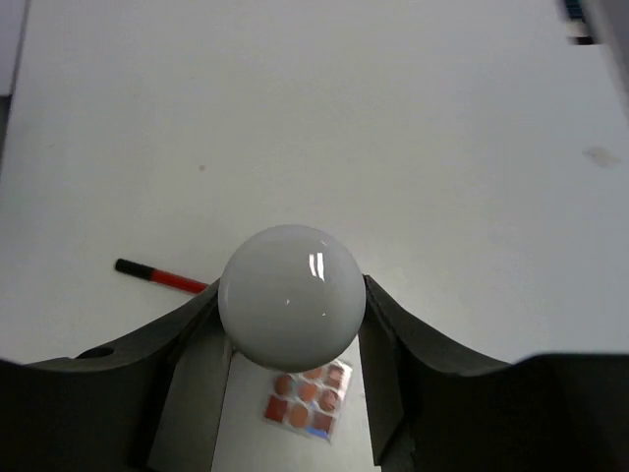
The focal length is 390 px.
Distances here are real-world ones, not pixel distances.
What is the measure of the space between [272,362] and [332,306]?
0.068 ft

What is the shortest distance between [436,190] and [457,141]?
0.067 metres

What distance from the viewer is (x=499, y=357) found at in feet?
1.184

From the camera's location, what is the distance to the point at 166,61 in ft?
1.461

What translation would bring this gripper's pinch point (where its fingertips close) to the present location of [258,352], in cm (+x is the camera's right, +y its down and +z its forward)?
(-0.8, 1.2, -5.2)

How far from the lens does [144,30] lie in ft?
1.502

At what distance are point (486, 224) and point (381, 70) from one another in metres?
0.216

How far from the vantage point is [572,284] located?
38.4 centimetres

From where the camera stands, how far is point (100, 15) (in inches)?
18.23

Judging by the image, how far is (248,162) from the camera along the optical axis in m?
0.410

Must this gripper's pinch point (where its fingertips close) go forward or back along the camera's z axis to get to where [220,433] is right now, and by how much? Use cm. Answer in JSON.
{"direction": "forward", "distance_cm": 18.4}

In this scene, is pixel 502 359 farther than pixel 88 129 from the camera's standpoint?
No

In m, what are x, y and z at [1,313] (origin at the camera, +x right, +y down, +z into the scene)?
(-0.293, 0.067, 0.355)

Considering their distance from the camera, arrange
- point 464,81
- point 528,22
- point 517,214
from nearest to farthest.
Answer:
1. point 517,214
2. point 464,81
3. point 528,22

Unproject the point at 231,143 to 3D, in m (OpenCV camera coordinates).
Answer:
(-0.090, -0.107, 0.416)

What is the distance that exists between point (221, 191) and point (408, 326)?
1.100ft

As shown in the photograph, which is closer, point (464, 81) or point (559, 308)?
point (559, 308)

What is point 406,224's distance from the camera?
396 millimetres

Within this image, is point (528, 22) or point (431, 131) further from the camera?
point (528, 22)

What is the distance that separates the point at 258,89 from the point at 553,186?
1.129 ft

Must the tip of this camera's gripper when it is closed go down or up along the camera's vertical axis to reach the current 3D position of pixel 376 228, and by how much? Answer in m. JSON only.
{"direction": "up", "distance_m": 0.030}

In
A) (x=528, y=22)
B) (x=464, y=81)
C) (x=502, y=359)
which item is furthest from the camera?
(x=528, y=22)

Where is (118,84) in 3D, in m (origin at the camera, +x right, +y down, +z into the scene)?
(-0.224, -0.180, 0.435)

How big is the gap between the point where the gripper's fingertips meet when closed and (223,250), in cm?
24.7

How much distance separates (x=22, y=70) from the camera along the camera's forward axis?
17.16 inches

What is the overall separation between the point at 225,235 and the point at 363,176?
0.512 feet

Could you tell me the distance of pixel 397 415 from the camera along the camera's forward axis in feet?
0.248
